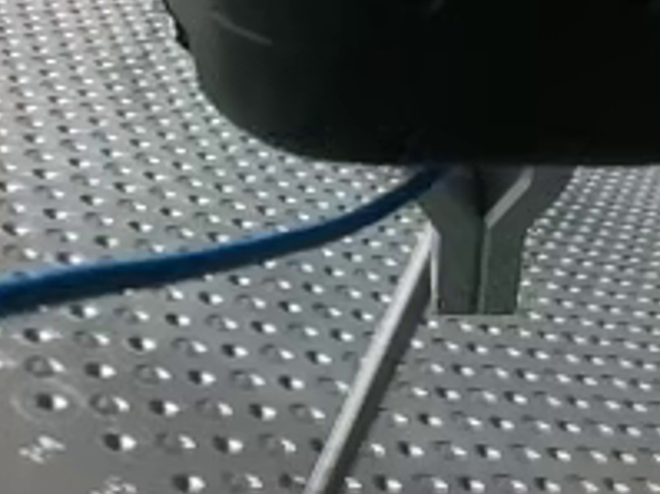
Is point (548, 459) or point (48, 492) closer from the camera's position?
point (48, 492)

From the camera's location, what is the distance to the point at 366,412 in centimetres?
23.1

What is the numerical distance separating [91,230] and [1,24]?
188 mm

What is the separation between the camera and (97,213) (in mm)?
353

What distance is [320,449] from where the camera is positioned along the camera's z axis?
0.922 feet

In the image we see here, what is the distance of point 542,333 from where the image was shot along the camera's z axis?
39.7 centimetres

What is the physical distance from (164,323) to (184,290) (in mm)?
21

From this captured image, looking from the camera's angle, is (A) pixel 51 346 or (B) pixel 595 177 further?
(B) pixel 595 177

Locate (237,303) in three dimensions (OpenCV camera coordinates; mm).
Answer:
(-30, 18, 329)

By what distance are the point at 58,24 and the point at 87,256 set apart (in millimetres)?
226

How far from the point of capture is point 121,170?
391 mm

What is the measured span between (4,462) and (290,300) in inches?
5.13

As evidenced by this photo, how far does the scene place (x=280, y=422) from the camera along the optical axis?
0.281m

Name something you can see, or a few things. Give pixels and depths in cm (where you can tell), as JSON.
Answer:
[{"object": "thin upright post", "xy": [369, 389], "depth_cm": 22.8}, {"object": "blue cable", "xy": [18, 293]}]

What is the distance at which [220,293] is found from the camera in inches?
13.00

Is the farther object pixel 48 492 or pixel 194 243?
pixel 194 243

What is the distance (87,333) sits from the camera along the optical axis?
0.289m

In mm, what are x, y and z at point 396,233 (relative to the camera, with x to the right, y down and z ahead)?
(28, -6, 431)
